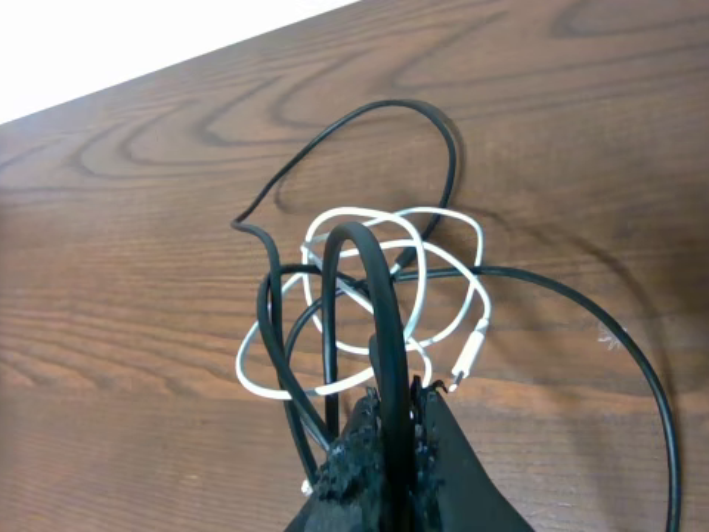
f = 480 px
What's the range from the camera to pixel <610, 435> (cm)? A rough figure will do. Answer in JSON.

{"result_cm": 22}

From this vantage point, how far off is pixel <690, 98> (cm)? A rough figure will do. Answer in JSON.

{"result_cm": 26}

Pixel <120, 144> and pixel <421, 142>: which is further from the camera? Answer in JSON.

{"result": "pixel <120, 144>"}

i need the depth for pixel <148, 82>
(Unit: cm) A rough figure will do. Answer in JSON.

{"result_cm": 55}

